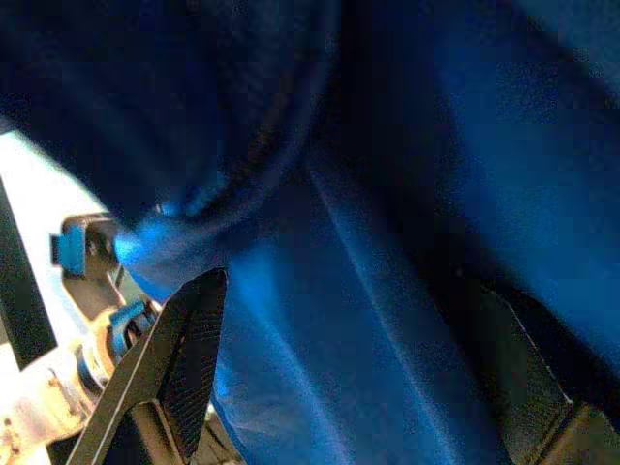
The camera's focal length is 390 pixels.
**Camera-to-spot at pixel 210,304 range, in centimetres?**
approx. 8.8 centimetres

**Which sits closer to the camera, the spot at pixel 173,327 or the spot at pixel 306,385, in this frame?**
the spot at pixel 173,327

**So how far is the spot at pixel 306,385 from the spot at pixel 516,355, in centimetres?**
approx. 6.7 centimetres

